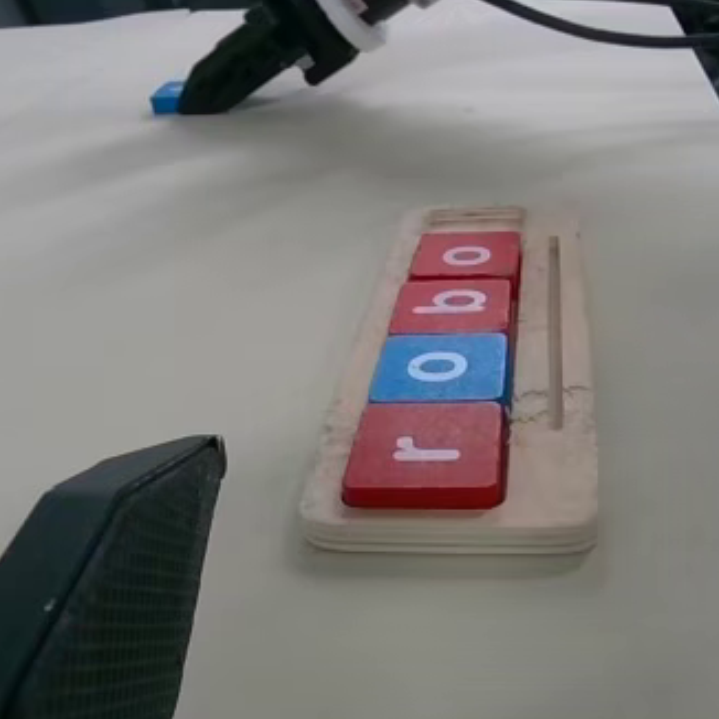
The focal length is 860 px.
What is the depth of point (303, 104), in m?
0.430
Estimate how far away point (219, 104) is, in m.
0.419
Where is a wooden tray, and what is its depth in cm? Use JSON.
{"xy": [548, 517], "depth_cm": 16.0}
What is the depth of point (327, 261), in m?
0.281
